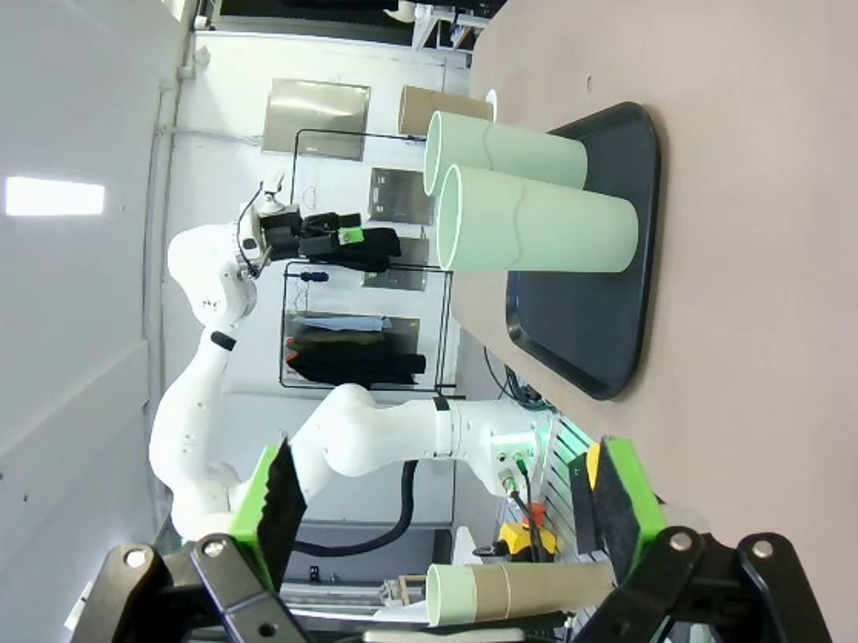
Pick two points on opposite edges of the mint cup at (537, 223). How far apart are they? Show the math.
True size ≈ 7.1 cm
Endpoints: (536, 269), (538, 182)
Size in the image = √((538 - 536)² + (269 - 182)²) = 87 px
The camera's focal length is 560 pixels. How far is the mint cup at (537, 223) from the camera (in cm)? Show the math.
Distance from the camera = focal length · true size / size in the image = 560 · 7.1 / 87 = 45.7 cm
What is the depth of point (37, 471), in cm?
220.7
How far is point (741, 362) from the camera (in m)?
0.313
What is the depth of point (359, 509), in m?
4.616
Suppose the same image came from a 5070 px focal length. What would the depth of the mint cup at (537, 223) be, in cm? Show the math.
Distance from the camera = focal length · true size / size in the image = 5070 · 7.1 / 87 = 413.8 cm
